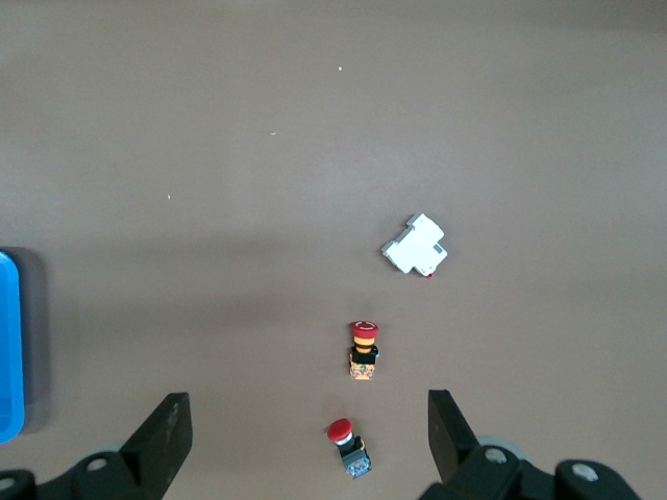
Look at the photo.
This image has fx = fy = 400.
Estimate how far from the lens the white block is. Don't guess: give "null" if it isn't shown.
Around 0.554m
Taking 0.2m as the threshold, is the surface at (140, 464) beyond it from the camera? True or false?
False
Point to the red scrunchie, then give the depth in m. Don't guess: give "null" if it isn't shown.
null
